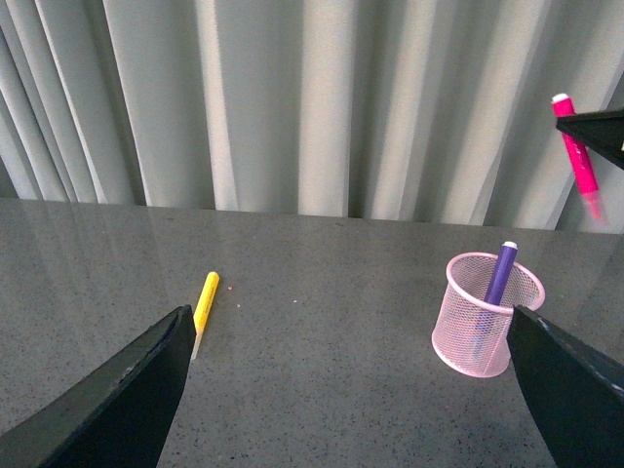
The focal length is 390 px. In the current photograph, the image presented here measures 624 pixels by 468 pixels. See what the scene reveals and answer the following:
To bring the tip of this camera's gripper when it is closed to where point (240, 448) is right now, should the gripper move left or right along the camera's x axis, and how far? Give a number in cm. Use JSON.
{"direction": "left", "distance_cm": 6.8}

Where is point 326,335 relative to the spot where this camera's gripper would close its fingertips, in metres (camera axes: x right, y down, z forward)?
(0.007, 0.085, 0.332)

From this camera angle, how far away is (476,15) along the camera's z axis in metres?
0.521

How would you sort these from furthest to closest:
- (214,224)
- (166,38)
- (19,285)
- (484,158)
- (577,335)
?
(214,224), (484,158), (166,38), (19,285), (577,335)

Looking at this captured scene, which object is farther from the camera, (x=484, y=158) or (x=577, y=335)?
(x=484, y=158)

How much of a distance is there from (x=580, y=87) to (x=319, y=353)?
20.82 inches

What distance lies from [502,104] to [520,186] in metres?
0.181

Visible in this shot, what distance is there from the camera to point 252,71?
55.7cm

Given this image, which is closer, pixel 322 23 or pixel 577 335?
pixel 577 335

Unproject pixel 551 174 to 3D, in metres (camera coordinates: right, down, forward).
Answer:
(0.385, -0.106, 0.621)

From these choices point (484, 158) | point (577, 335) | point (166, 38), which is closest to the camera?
point (577, 335)

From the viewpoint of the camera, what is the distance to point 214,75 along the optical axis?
1.806 feet

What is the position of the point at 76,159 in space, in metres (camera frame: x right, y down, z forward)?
(-0.383, -0.131, 0.629)

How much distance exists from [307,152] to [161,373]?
56.6cm

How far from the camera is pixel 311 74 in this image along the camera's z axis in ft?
1.828

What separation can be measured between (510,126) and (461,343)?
0.350 meters

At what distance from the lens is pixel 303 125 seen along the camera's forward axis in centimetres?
60.5

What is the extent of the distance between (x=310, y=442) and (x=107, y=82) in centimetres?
58.5

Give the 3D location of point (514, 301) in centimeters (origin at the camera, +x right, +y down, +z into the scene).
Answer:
(20.5, 6.3, 39.3)

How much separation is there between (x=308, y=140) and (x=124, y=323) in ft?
1.205

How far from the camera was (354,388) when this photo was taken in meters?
0.376

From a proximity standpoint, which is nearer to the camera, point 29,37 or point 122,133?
point 29,37

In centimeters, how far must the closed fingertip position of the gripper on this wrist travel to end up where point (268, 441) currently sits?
27.4

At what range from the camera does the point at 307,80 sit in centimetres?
56.4

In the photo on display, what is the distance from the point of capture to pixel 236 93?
1.850ft

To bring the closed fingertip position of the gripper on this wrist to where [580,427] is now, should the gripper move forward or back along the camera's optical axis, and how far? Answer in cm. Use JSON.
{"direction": "back", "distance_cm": 2.5}

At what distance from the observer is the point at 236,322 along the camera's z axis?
0.447 meters
